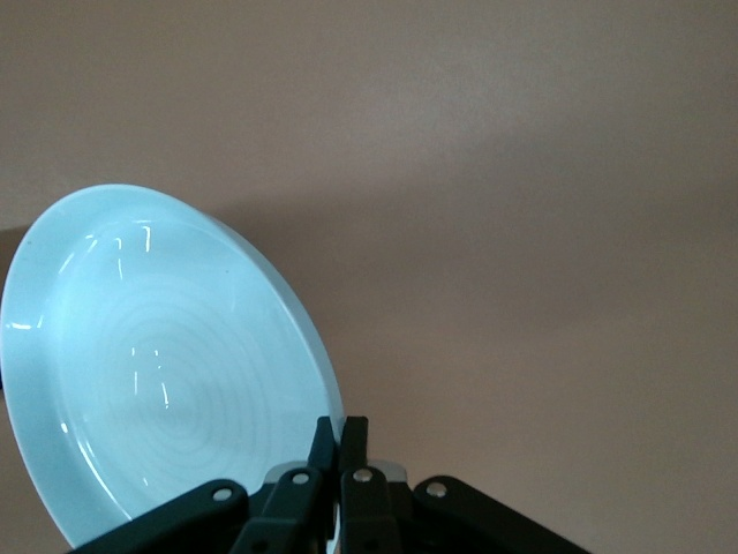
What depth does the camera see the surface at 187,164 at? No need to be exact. I'd say 42 cm.
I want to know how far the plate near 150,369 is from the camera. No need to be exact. 18 cm or so.
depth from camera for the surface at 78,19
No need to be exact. That's 39 cm.
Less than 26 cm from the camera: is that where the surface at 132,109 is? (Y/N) N
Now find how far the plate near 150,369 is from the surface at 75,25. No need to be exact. Approximately 37 cm.
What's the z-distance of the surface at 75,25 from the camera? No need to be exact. Somewhere near 39 cm.
